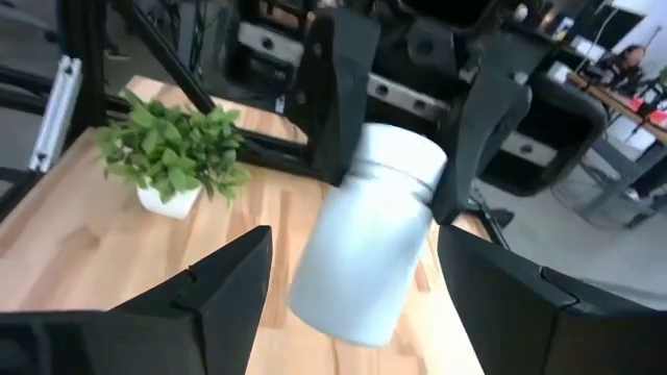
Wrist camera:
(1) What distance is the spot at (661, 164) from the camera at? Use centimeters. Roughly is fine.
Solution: About 247 centimeters.
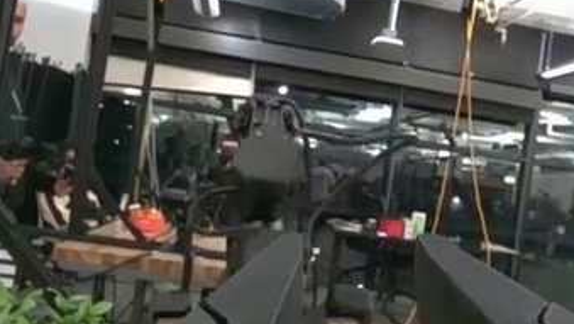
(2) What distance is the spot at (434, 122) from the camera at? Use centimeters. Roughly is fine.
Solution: About 462 centimeters.
